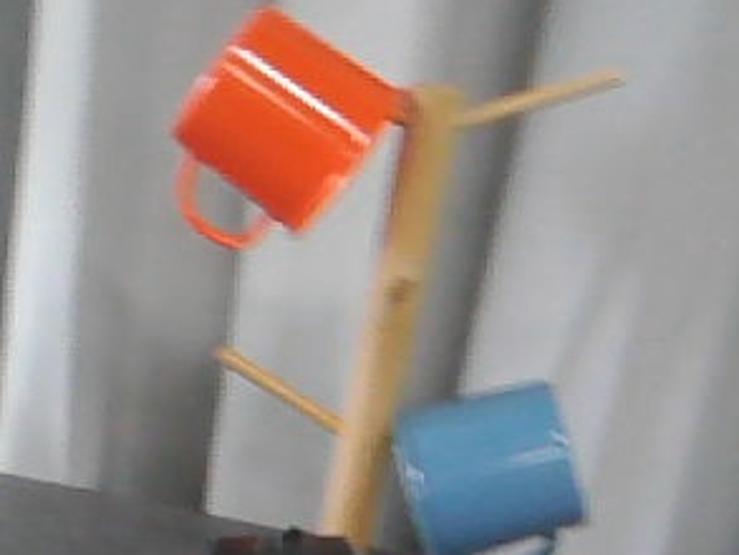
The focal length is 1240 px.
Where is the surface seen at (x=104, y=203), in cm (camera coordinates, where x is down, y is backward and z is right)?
(-4.1, -67.6, -14.6)

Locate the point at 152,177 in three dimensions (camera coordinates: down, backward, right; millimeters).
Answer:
(-56, -697, -122)

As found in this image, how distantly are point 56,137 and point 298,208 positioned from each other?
0.244m

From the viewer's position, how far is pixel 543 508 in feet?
1.684

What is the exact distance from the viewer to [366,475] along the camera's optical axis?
0.535m

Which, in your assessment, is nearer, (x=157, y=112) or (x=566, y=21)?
(x=566, y=21)

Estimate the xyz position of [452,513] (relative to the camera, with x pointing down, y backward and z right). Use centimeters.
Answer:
(9.6, -50.7, 3.4)

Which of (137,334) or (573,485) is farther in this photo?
(137,334)

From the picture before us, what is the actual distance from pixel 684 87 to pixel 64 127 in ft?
1.035

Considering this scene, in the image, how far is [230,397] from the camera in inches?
28.33

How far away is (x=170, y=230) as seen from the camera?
71.9cm

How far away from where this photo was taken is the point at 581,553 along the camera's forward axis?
0.703 meters

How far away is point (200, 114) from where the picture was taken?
46.5cm

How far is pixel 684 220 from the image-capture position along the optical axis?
0.630 meters

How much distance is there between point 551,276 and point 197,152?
236 mm

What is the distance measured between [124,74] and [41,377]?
7.37 inches

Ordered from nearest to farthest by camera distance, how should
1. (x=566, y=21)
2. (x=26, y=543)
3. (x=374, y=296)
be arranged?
(x=374, y=296)
(x=566, y=21)
(x=26, y=543)

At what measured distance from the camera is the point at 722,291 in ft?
2.136

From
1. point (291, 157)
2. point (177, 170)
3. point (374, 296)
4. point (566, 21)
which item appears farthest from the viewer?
point (177, 170)

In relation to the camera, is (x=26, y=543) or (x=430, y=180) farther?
(x=26, y=543)

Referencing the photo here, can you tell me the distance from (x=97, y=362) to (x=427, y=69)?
263 mm

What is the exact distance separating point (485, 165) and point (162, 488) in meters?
0.281

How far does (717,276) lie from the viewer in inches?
25.47
